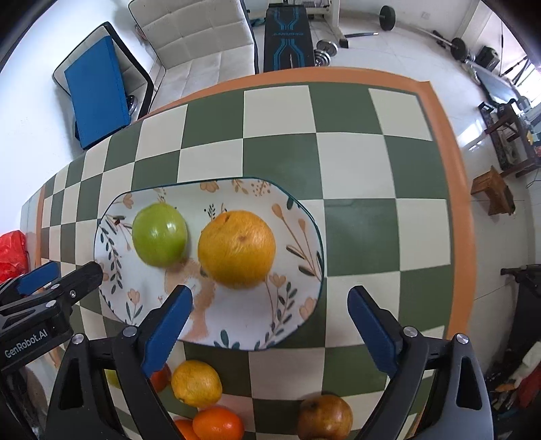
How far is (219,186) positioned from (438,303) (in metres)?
0.273

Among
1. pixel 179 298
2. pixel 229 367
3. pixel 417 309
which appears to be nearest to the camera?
pixel 179 298

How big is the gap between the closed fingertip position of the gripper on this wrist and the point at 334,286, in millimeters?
90

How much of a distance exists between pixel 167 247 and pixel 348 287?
0.565 feet

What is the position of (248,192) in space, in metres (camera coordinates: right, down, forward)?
(-0.018, -0.035, 0.189)

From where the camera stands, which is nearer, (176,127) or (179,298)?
(179,298)

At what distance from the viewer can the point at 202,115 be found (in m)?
0.229

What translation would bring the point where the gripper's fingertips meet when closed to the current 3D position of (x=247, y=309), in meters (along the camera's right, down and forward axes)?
(-0.022, 0.041, 0.063)

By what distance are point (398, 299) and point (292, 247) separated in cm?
12.8

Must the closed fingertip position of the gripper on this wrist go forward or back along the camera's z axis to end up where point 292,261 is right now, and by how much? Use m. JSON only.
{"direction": "forward", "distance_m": 0.058}

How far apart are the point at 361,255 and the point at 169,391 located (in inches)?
12.24

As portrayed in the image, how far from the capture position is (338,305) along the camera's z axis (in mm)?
189

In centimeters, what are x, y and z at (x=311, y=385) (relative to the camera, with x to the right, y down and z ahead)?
(4.8, 17.4, 18.3)

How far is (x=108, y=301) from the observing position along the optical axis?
197 mm

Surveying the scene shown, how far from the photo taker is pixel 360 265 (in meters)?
0.189

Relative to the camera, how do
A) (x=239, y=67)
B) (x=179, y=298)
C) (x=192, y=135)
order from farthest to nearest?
(x=239, y=67)
(x=192, y=135)
(x=179, y=298)

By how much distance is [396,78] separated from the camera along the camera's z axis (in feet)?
0.645

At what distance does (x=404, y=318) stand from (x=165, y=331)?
222 millimetres

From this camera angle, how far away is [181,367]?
17.2cm

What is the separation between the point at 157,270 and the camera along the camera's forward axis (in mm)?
211

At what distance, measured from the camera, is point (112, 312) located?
0.227 m

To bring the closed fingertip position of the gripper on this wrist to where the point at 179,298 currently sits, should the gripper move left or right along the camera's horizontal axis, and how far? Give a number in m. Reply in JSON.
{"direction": "left", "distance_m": 0.048}

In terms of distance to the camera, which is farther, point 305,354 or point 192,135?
point 192,135

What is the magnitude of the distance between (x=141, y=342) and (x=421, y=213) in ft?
0.839

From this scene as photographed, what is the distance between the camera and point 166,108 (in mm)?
244

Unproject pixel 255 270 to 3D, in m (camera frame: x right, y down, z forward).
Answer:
(-0.010, 0.029, 0.151)
